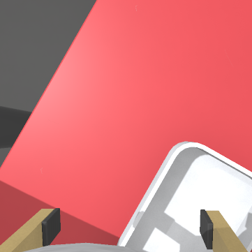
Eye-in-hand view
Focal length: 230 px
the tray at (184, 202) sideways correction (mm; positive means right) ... 41
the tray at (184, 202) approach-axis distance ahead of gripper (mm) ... 87
